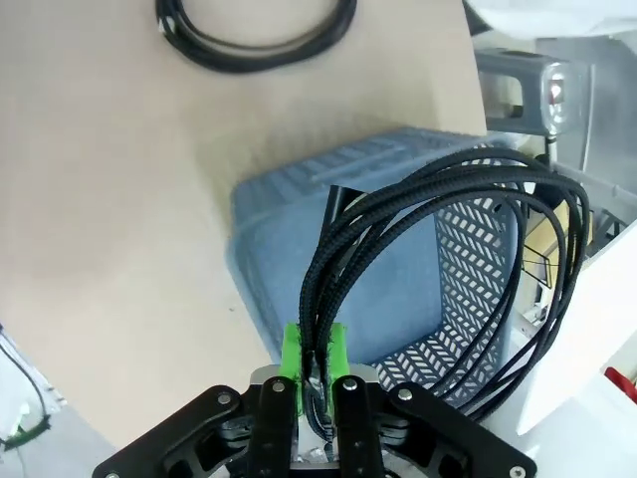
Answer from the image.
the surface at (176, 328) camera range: 35 cm.
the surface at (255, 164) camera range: 31 cm.
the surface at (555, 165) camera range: 155 cm.
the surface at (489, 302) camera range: 34 cm.
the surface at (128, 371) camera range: 36 cm.
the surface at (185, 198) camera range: 30 cm.
